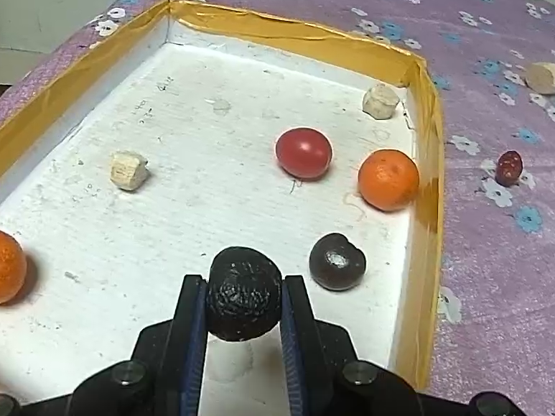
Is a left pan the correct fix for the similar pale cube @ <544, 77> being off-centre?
No
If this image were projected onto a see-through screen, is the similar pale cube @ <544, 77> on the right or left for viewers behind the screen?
Left
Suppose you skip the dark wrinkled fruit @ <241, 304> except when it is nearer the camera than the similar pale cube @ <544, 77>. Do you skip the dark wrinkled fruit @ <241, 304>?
No
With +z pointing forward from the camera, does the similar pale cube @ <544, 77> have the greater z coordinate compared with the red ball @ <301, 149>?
Yes
